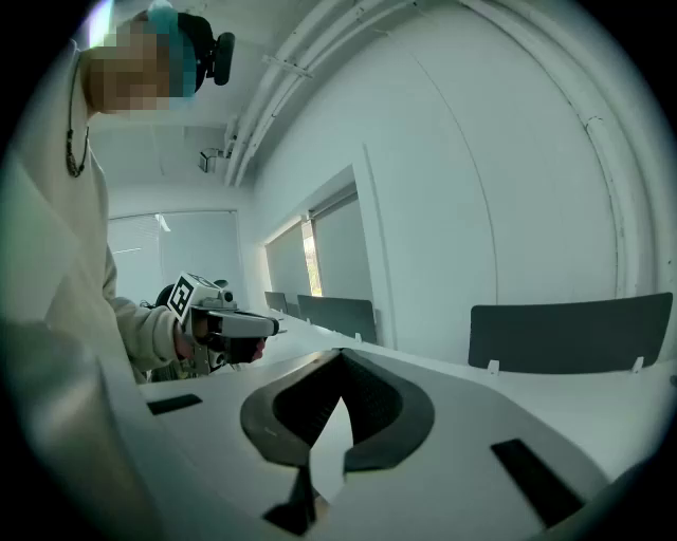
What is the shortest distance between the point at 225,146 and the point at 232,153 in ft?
0.97

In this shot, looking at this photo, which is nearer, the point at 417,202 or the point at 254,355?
the point at 254,355

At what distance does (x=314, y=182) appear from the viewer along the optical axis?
110.7cm

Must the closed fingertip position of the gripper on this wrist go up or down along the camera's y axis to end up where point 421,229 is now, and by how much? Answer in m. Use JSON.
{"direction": "up", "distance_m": 0.231}

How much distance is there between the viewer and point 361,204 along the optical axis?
82.4 cm

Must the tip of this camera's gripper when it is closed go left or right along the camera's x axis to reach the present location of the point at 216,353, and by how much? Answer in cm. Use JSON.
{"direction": "left", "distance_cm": 18.8}

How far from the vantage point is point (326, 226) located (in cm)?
135.5

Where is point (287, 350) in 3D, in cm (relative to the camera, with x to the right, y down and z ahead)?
(-32.0, 47.9, 86.4)

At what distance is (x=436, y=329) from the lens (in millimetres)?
628

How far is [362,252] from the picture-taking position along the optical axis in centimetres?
109.7

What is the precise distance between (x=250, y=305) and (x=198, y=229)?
4.574 feet

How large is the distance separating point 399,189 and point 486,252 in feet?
1.51

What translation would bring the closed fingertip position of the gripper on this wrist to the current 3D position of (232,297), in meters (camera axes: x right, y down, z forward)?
(-0.191, -0.004, 0.147)

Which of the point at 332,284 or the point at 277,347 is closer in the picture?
the point at 277,347

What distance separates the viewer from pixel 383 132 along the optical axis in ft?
2.20

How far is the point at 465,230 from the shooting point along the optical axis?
0.51 m

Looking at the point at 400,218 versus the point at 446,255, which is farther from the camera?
the point at 400,218

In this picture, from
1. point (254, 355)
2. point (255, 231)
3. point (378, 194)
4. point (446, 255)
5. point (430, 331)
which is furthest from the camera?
point (255, 231)

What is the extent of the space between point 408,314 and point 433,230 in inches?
15.92

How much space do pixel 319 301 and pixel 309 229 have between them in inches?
30.20

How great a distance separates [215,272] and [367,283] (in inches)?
87.06

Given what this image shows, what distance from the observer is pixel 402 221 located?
0.69 m

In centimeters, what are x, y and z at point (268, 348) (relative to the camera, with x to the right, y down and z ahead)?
(-46.6, 50.0, 90.7)

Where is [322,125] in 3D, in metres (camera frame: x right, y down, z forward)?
(-0.146, -1.148, 0.982)

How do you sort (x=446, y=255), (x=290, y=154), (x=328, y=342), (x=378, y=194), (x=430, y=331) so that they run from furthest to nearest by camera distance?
1. (x=290, y=154)
2. (x=328, y=342)
3. (x=378, y=194)
4. (x=430, y=331)
5. (x=446, y=255)

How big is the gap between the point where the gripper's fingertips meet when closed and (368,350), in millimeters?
757

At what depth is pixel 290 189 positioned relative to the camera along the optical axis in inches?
54.40
